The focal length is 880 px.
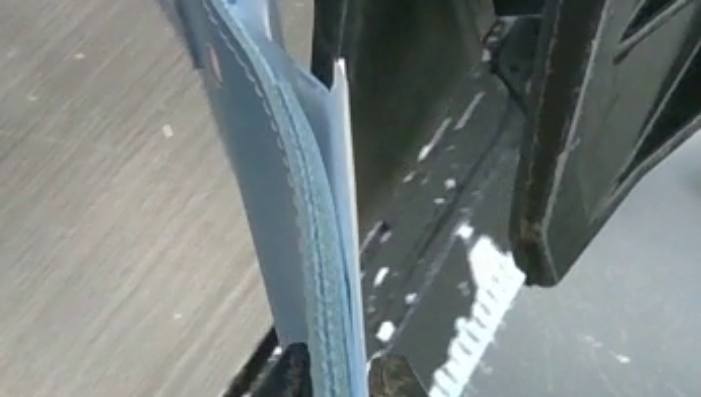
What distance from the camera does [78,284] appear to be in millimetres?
427

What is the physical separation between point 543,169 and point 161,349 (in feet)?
1.156

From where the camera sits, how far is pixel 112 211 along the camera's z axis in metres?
0.444

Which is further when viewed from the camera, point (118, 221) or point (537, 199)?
point (118, 221)

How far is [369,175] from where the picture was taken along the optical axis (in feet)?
0.522

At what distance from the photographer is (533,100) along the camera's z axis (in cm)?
13.3

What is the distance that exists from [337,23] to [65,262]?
311 mm

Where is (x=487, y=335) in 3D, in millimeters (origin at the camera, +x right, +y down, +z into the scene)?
(92, 92, 585)

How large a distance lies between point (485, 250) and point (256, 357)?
0.195 metres

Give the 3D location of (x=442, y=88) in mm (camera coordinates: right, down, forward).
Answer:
(19, -22, 183)

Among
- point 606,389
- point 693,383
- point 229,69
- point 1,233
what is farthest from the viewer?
point 693,383

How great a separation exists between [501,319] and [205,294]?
0.224m

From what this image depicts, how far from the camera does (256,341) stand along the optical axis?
48.2 cm

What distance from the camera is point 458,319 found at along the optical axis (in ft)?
1.876

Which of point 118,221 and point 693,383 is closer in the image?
point 118,221

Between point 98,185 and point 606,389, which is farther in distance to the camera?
point 606,389

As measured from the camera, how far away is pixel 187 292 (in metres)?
0.462

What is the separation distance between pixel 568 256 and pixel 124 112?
1.177 feet

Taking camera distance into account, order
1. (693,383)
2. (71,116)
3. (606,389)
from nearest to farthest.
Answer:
(71,116), (606,389), (693,383)

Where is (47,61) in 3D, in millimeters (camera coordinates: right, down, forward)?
(-149, -67, 436)

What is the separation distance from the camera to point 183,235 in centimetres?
46.5

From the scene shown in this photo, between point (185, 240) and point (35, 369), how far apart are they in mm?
102

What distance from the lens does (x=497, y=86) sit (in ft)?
2.059
